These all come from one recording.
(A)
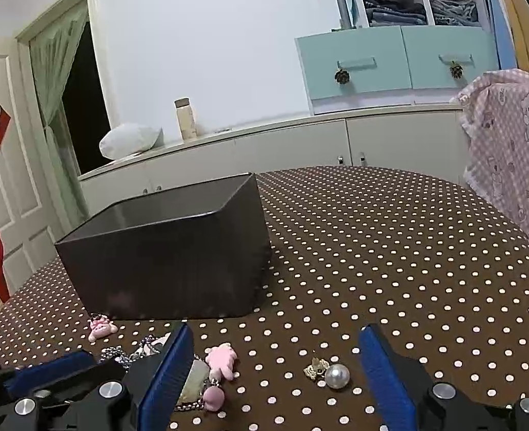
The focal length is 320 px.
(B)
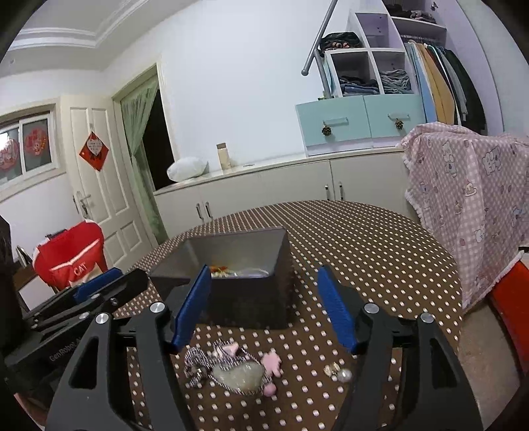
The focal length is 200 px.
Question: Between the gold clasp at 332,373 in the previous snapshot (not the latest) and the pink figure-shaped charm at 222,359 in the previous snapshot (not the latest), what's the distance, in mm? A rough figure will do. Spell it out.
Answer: fifty-five millimetres

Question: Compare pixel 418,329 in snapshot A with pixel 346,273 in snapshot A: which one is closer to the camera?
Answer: pixel 418,329 in snapshot A

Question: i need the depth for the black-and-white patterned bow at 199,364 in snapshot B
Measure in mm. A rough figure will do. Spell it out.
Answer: one hundred forty-one millimetres

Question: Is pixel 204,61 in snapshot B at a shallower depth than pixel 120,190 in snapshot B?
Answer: yes

